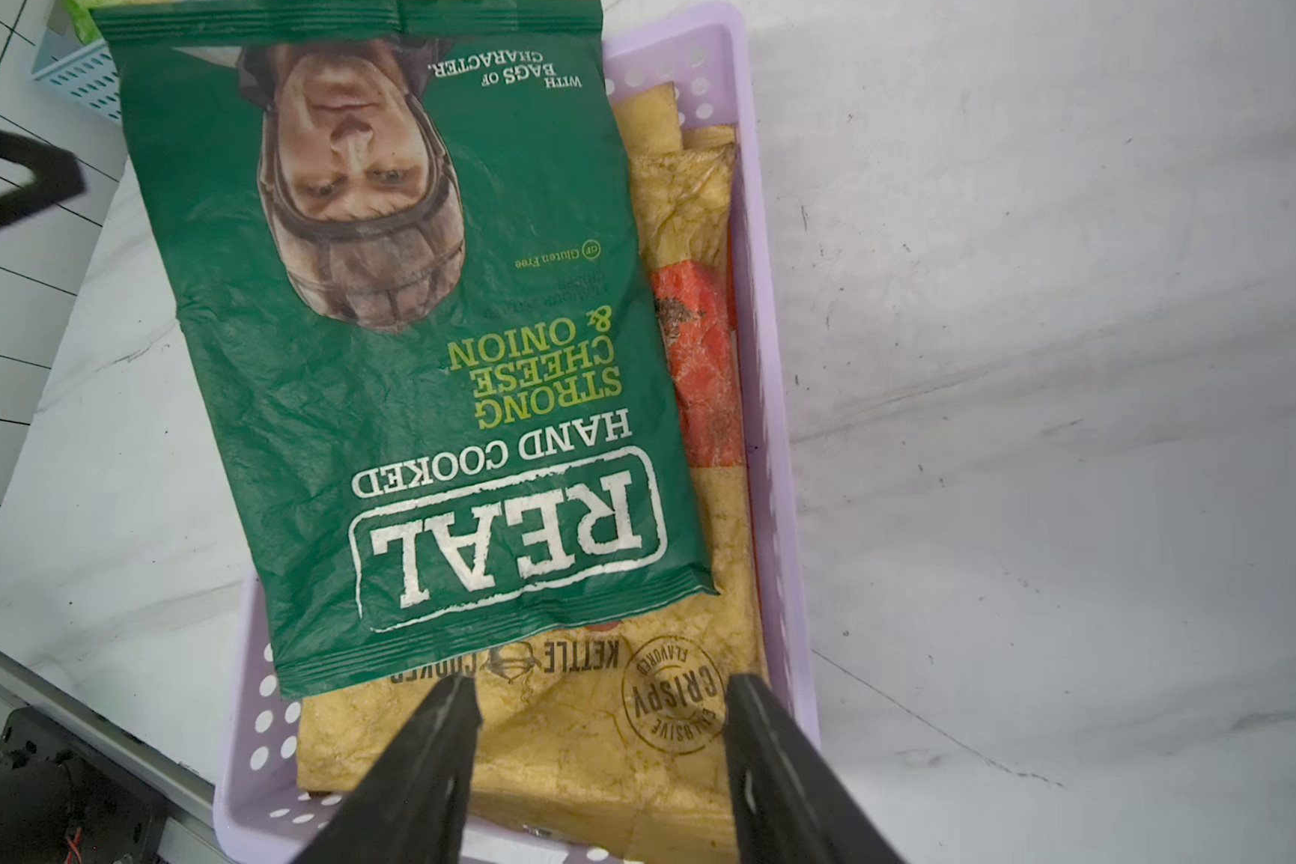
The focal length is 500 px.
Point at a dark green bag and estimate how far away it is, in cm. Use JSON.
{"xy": [381, 166], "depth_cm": 20.0}
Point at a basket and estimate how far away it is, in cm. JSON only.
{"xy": [690, 51], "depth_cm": 23.5}
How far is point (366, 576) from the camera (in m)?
0.199
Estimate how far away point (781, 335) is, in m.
0.267
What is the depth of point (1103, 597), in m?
0.200
